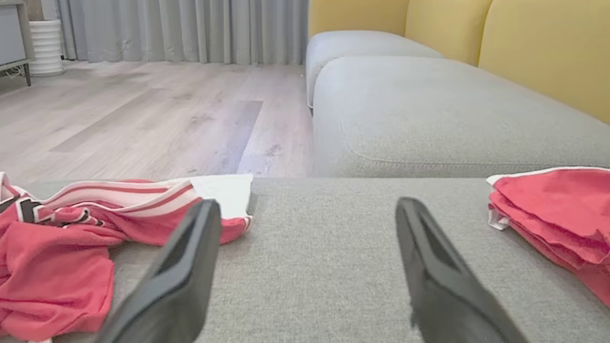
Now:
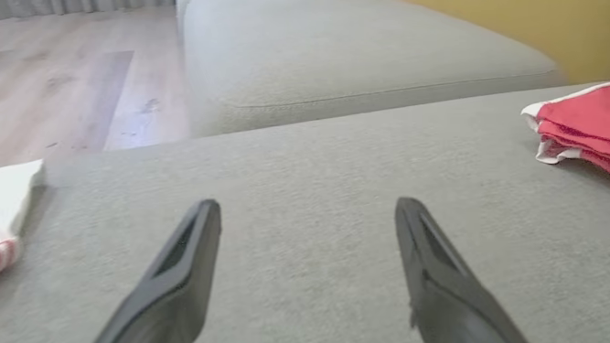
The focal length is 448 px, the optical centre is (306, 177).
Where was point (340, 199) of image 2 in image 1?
[461, 231]
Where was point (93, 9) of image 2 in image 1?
[231, 62]
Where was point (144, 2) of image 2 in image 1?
[275, 60]
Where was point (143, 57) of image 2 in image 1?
[270, 107]
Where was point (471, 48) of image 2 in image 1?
[582, 138]
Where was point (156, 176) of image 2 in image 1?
[325, 197]
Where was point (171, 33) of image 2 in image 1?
[296, 90]
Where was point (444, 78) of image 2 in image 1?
[553, 160]
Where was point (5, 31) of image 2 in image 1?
[158, 71]
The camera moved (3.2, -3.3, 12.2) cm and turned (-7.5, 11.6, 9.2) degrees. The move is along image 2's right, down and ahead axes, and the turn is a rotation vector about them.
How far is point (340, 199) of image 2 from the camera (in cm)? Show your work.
In image 1: (461, 231)
Lens distortion: small
Without the rotation = (461, 231) rotated by (7.5, -11.6, -9.2) degrees = (366, 154)
Shift in y = 154 - 199 = -45 px
Pixels from centre = 154 - 177 = -23 px
Depth = (focal length * move down - pixels from centre * move ahead) / shift = (448 * (-3.3) - (-23) * 12.2) / (-45) = (-1478.4 - (-280.6)) / (-45) = -1197.8 / (-45) = 26.6 cm
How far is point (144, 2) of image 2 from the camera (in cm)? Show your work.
In image 1: (275, 60)
Lens distortion: small
Without the rotation = (275, 60) rotated by (7.5, -11.6, -9.2) degrees = (153, 3)
Shift in x = 153 - 144 = 9 px, too small to triangulate
Depth by eye: about 331.7 cm
